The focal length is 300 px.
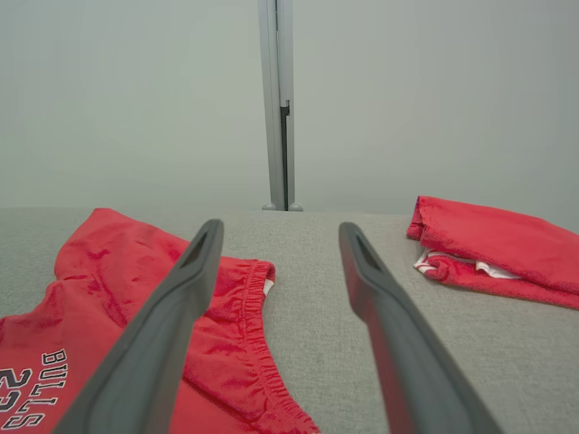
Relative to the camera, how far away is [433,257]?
320mm

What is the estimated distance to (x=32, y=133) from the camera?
0.80 metres

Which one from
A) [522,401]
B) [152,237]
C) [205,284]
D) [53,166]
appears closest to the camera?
[205,284]

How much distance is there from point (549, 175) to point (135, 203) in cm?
104.3

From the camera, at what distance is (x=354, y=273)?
88 millimetres

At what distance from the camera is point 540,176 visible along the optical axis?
658 mm

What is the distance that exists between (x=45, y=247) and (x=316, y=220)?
0.37 m

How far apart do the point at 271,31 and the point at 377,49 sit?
0.22m

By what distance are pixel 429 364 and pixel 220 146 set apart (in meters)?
0.73

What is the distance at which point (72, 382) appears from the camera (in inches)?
8.18

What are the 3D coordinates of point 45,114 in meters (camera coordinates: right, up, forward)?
(-0.658, 0.278, 0.763)

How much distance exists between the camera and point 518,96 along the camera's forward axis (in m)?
0.60

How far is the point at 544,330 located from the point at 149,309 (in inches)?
12.54

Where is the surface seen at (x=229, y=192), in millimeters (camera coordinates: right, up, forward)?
(-161, 67, 786)

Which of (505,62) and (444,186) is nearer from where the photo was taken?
(505,62)

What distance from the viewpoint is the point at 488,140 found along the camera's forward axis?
2.106 ft

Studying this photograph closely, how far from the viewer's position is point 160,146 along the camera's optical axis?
75.5cm

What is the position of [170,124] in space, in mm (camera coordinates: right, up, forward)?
(-296, 232, 727)

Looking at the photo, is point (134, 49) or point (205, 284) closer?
point (205, 284)

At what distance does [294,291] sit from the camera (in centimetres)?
29.0

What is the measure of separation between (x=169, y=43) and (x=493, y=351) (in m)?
0.77

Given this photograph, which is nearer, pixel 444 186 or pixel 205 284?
pixel 205 284

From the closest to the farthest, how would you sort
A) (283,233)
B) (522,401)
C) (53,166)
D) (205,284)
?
(205,284)
(522,401)
(283,233)
(53,166)
